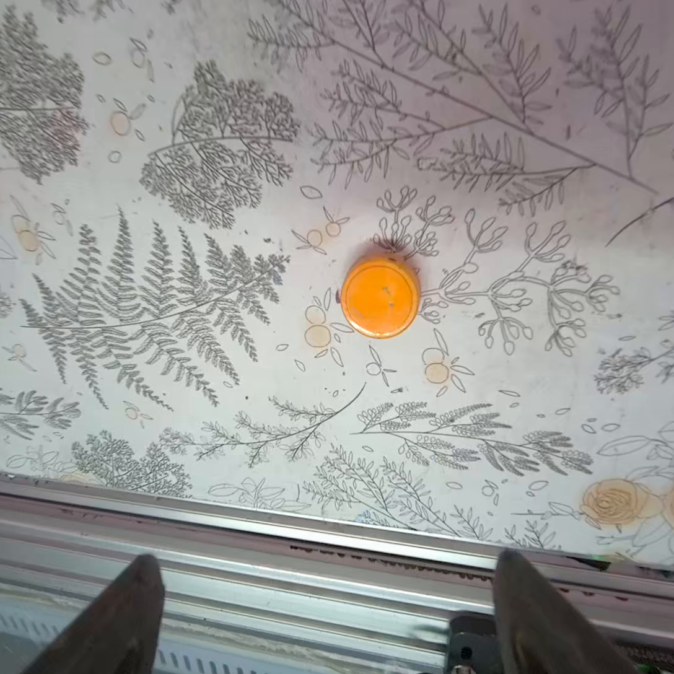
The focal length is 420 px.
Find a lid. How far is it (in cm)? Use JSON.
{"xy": [379, 292], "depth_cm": 18.9}
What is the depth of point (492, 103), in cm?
16.5
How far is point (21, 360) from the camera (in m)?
0.257
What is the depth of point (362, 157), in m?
0.181
